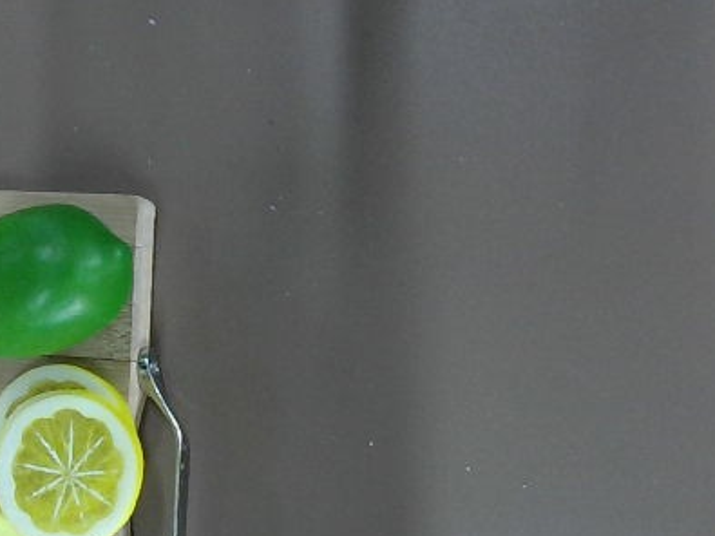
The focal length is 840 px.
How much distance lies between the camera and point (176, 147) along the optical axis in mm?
346

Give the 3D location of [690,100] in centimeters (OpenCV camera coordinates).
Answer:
(12.6, -6.3, 32.0)

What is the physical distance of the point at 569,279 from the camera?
12.68 inches

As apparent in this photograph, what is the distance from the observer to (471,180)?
0.329 meters

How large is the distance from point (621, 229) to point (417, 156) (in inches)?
3.29

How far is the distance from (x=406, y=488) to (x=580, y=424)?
0.236 ft

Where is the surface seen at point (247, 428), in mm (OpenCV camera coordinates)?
(-45, 65, 334)

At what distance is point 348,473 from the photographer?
0.328m

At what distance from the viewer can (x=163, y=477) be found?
13.21 inches

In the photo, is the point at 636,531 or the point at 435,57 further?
the point at 435,57

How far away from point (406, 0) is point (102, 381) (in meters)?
0.190

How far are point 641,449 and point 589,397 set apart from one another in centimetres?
2.8

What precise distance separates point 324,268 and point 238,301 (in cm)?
3.8

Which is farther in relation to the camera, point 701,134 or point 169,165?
point 169,165

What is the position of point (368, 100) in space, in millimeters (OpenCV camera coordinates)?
(4, -66, 337)

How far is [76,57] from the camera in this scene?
354mm

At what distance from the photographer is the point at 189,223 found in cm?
34.3

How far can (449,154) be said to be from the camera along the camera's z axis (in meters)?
0.331

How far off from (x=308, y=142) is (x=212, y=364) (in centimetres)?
9.8

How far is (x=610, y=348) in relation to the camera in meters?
0.318

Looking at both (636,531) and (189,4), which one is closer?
(636,531)
